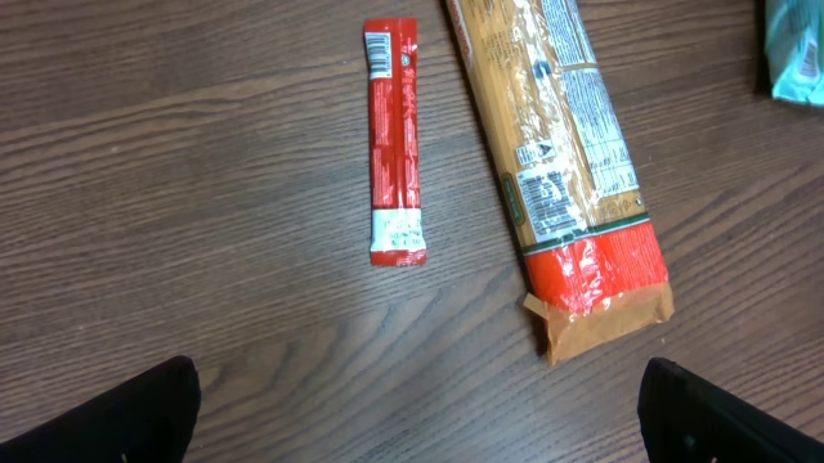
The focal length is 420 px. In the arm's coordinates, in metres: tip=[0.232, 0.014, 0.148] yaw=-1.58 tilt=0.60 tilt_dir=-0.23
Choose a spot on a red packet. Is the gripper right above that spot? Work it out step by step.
Red packet: pixel (399, 246)
Where the gripper would land: (373, 321)
Offset right in the image ≈ 0.015 m
Offset up in the image ≈ 0.044 m
Image right, in the arm's axes = (cos(yaw), sin(yaw)) = (cos(-1.58), sin(-1.58)) = (-0.009, -1.000)
Image up, in the arm's axes = (-sin(yaw), cos(yaw)) = (1.000, -0.009)
Move = offset right × image right + offset up × image up = 0.015 × (-0.009, -1.000) + 0.044 × (1.000, -0.009) = (0.044, -0.015) m
New position = tip + move = (0.232, 0.014) + (0.044, -0.015) = (0.276, -0.001) m
Distance to move = √(0.044² + (-0.015)²) = 0.046 m
Lined up (within 0.02 m)? 0.046 ≥ 0.02, so no
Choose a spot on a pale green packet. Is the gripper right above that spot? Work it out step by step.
Pale green packet: pixel (793, 43)
Where the gripper would land: (373, 321)
Offset right in the image ≈ 0.294 m
Offset up in the image ≈ 0.195 m
Image right, in the arm's axes = (cos(yaw), sin(yaw)) = (cos(-1.58), sin(-1.58)) = (-0.009, -1.000)
Image up, in the arm's axes = (-sin(yaw), cos(yaw)) = (1.000, -0.009)
Move = offset right × image right + offset up × image up = 0.294 × (-0.009, -1.000) + 0.195 × (1.000, -0.009) = (0.192, -0.296) m
New position = tip + move = (0.232, 0.014) + (0.192, -0.296) = (0.424, -0.282) m
Distance to move = √(0.192² + (-0.296)²) = 0.353 m
Lined up (within 0.02 m)? 0.353 ≥ 0.02, so no
